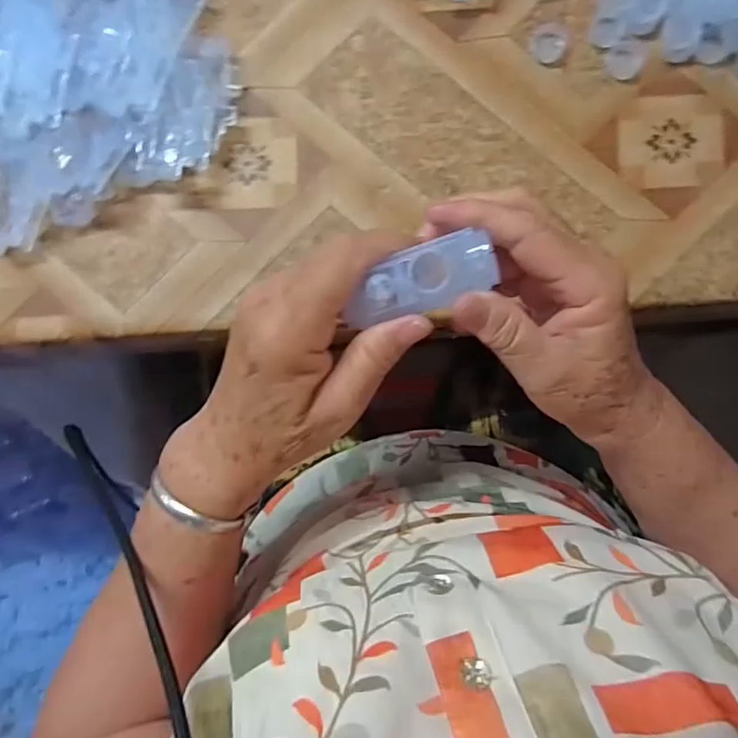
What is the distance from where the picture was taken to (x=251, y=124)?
342 millimetres

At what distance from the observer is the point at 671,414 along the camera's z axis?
0.884 feet

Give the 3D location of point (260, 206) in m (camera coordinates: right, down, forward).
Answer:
(-0.070, -0.104, 0.344)

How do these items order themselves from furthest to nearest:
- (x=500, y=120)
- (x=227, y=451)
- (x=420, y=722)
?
(x=500, y=120) > (x=227, y=451) > (x=420, y=722)

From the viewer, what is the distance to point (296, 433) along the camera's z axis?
0.779ft

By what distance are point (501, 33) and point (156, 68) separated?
0.213 metres

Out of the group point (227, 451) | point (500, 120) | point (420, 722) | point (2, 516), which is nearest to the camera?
point (420, 722)

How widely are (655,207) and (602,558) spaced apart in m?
0.222

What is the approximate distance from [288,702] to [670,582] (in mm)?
173

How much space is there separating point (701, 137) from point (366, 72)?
216 mm

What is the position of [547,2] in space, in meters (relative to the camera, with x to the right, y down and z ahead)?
(0.114, -0.235, 0.343)

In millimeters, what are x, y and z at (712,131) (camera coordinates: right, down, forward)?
(216, -149, 336)

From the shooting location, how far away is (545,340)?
9.37 inches

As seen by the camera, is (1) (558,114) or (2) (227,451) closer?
(2) (227,451)

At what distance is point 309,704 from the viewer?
206mm

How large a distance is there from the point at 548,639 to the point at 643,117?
0.313 m

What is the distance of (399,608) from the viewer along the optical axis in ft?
0.769

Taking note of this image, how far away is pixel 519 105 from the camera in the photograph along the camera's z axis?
0.340 metres

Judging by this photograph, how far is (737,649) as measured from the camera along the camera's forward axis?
21.7 centimetres

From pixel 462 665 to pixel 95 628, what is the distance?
20.5 centimetres

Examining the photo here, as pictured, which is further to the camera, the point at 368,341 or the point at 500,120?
the point at 500,120

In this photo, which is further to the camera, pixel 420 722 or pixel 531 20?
pixel 531 20

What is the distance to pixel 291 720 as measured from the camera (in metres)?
0.203
